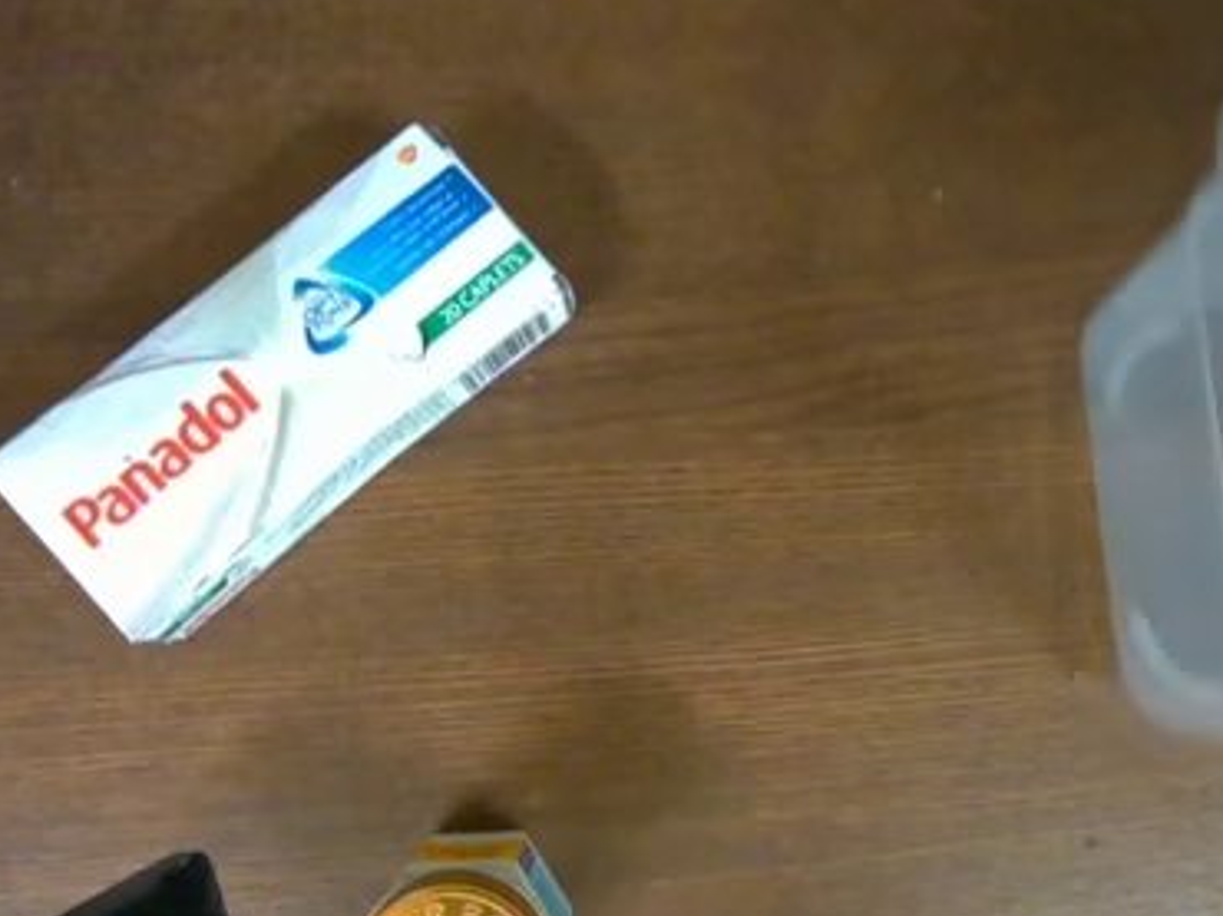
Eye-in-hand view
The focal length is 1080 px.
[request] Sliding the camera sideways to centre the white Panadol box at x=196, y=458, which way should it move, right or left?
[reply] left
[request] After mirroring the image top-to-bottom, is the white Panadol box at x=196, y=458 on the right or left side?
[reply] left
